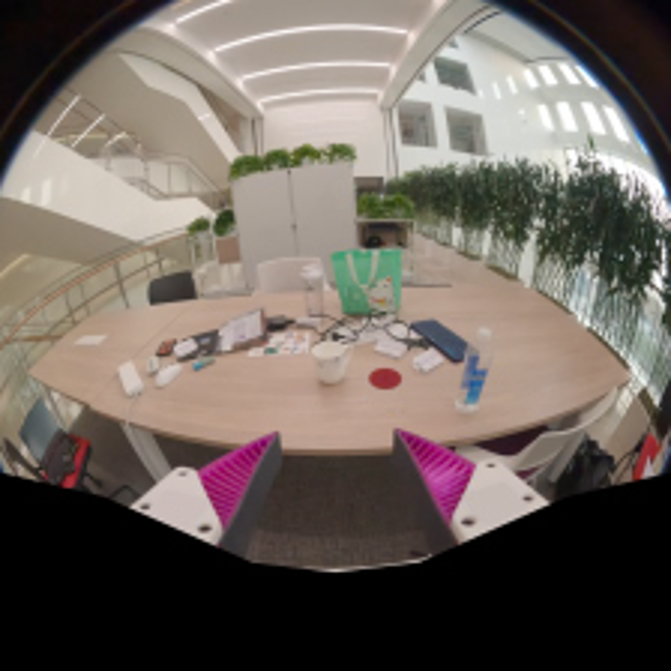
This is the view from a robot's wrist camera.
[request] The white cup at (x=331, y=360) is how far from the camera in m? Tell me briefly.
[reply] Approximately 0.66 m.
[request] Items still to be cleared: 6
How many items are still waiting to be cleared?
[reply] 6 items
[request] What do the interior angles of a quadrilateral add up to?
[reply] They add up to 360 degrees.
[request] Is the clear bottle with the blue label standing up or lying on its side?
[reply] Standing upright
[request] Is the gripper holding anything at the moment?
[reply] No, its jaws are open and there is nothing between them.
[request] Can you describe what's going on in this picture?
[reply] An open gripper with magenta ribbed fingers faces a wooden table scattered with everyday items in a bright, modern building with lots of greenery.
